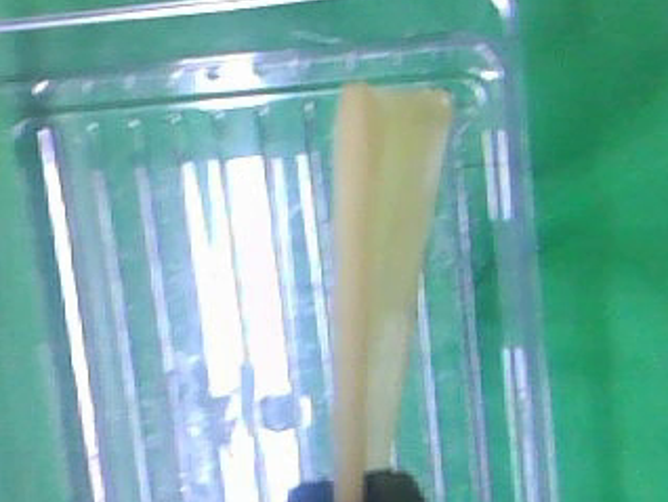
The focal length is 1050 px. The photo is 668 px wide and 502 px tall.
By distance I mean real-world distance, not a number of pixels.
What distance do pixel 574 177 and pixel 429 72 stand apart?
0.04m

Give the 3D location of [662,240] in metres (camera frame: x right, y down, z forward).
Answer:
(0.075, -0.002, 0.240)

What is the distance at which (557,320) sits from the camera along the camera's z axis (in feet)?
0.81

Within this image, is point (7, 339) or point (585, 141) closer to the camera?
point (585, 141)

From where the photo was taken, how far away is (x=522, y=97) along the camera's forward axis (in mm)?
240

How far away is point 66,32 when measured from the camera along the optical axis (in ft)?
0.84

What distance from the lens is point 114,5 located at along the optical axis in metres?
0.26

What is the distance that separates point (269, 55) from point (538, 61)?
0.06 meters

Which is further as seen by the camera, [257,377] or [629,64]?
[257,377]

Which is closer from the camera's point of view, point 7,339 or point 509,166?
point 509,166

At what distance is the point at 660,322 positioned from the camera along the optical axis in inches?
9.54

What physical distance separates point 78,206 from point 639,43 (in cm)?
13.9

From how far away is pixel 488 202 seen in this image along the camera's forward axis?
0.803 feet

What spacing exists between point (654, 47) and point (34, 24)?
13.4cm

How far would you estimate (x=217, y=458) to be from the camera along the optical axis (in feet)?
0.87

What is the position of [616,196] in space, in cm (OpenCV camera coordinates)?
(6.4, -1.2, 24.0)

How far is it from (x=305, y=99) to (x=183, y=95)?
0.03 meters

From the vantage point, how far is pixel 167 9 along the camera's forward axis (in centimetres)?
25.3

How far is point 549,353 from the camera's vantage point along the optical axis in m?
0.25

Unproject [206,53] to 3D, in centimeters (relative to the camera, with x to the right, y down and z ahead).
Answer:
(-3.0, -4.7, 25.3)

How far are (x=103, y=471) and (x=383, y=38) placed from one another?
0.431 ft
